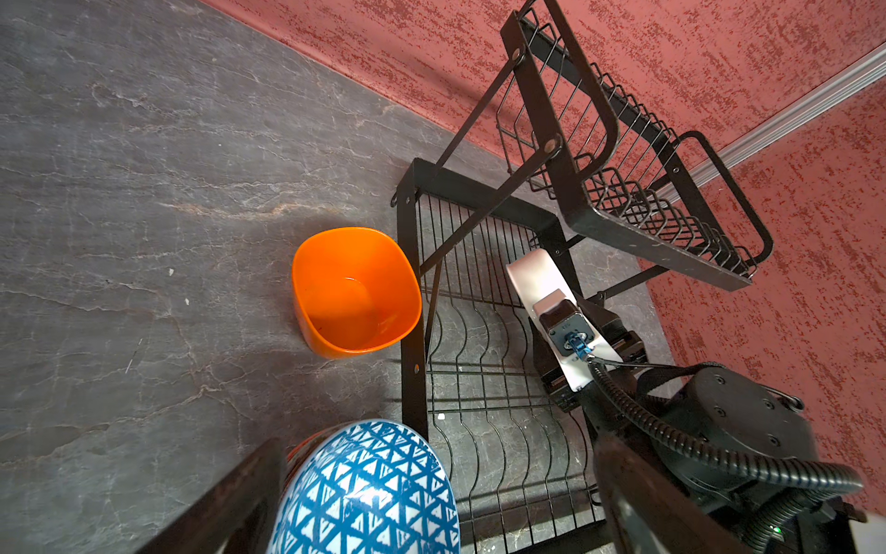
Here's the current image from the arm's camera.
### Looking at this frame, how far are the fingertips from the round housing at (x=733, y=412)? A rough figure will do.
The round housing at (x=733, y=412) is located 22 cm from the end effector's fingertips.

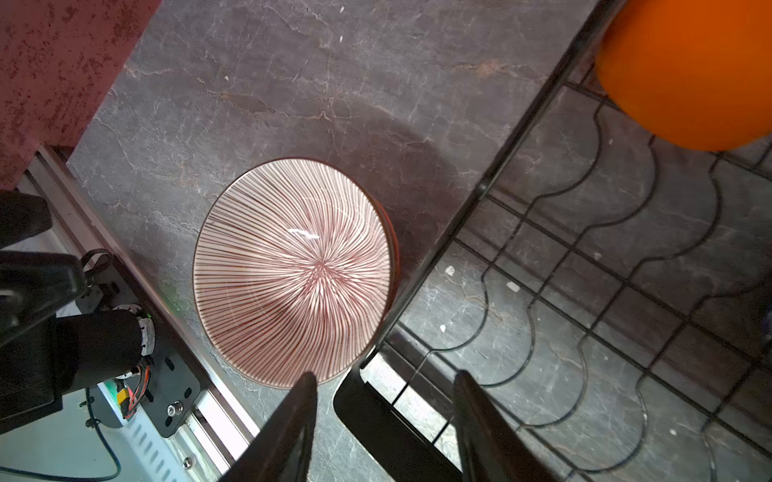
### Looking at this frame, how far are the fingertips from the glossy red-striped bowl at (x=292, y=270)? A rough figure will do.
The glossy red-striped bowl is located 12 cm from the end effector's fingertips.

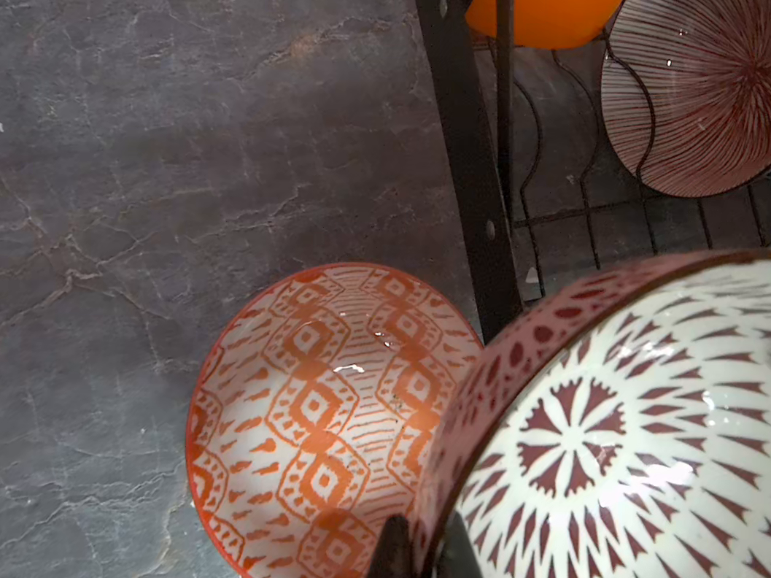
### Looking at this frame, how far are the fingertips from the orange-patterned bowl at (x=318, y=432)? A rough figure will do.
The orange-patterned bowl at (x=318, y=432) is located 14 cm from the end effector's fingertips.

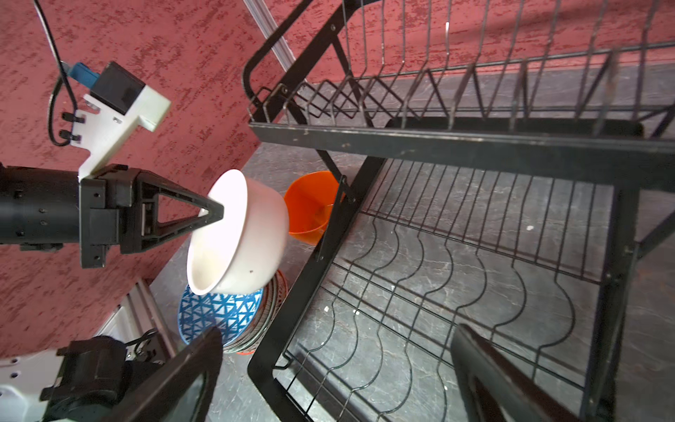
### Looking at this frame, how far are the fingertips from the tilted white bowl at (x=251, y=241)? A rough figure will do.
The tilted white bowl at (x=251, y=241) is located 14 cm from the end effector's fingertips.

